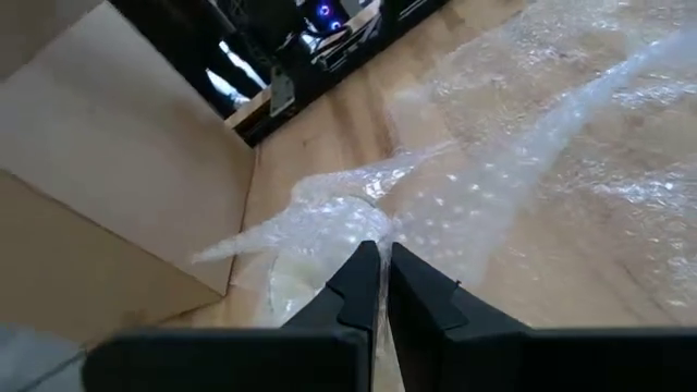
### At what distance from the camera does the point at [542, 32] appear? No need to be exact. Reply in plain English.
About 35 centimeters from the camera.

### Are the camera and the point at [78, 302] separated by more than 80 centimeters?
no

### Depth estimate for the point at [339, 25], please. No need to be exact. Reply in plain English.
53 centimeters, roughly.

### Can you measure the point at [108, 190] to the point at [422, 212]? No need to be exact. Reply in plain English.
Somewhere around 28 centimeters.

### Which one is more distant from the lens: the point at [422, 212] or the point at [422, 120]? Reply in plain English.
Probably the point at [422, 120].

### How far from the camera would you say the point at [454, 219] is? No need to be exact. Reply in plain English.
It's about 29 centimeters away.

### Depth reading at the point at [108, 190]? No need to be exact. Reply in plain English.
31 centimeters or so.

